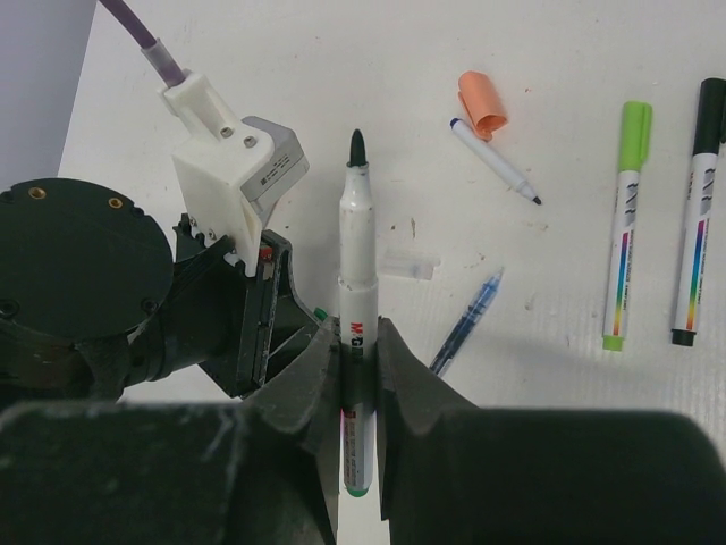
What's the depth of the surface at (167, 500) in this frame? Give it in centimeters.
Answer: 3.0
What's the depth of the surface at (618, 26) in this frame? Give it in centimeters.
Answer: 26.5
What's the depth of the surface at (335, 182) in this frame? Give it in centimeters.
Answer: 36.4
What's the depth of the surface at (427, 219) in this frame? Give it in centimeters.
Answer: 31.4
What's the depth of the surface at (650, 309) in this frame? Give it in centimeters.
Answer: 23.4
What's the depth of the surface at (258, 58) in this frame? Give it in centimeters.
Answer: 44.5
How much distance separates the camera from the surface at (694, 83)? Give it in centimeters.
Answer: 24.0
